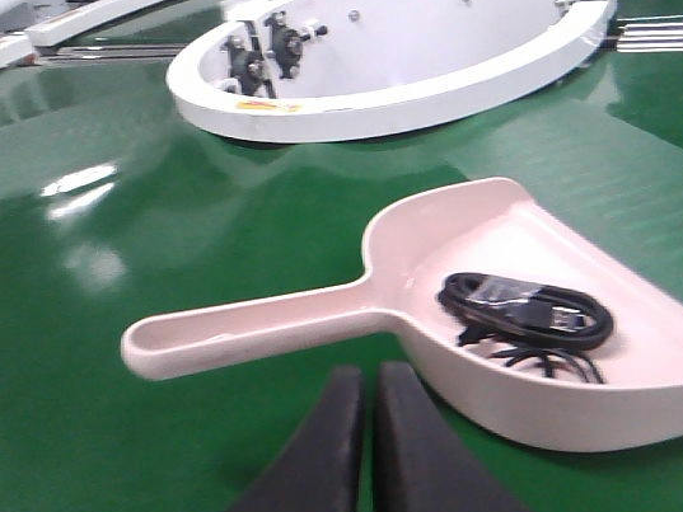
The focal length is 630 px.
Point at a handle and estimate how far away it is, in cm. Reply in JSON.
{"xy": [192, 341], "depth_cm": 28.6}
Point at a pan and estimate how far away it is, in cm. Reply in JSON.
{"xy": [659, 334], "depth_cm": 34.5}
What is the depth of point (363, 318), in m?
0.302
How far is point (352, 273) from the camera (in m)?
0.450
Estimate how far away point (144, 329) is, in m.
0.282
